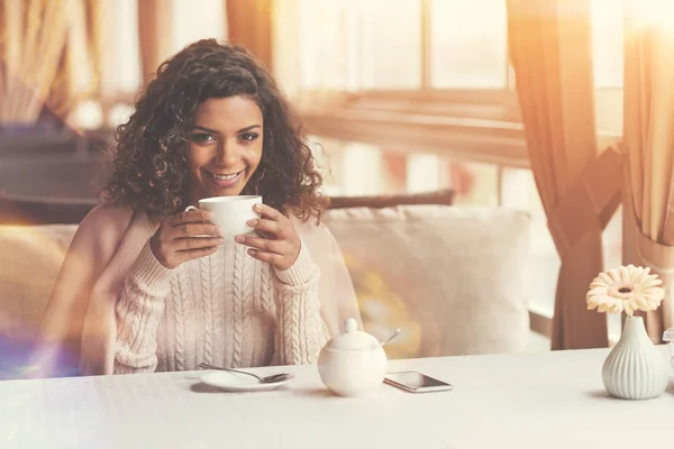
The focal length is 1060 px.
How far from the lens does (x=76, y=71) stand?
25.2 feet

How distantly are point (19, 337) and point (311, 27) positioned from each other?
9.62ft

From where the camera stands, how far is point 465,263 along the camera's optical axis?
2516 millimetres

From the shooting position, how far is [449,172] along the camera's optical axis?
394 centimetres

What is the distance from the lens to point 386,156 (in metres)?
4.42

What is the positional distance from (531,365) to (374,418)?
1.30 feet

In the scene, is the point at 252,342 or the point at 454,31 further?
the point at 454,31

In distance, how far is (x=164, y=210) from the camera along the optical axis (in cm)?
208

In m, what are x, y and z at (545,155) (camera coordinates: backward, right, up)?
(-2.70, 0.53, 0.18)

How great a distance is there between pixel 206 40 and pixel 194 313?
0.57 meters

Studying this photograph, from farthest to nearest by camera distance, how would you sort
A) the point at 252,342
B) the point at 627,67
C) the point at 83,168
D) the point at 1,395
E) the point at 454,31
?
1. the point at 83,168
2. the point at 454,31
3. the point at 627,67
4. the point at 252,342
5. the point at 1,395

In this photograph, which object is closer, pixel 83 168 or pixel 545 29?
pixel 545 29

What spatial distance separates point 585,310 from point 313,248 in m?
0.84

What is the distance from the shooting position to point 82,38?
300 inches

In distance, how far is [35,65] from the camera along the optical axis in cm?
730

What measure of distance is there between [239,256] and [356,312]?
1.01 ft

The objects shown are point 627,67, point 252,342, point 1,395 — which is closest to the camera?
point 1,395

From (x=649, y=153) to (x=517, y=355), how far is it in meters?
0.80

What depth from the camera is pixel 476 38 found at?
3.69m

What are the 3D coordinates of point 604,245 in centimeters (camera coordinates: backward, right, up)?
(-278, 70, -5)

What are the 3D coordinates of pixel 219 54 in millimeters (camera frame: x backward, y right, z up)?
(-2117, -234, 340)

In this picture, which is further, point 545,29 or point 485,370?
point 545,29

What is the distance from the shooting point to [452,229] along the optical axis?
2520 millimetres
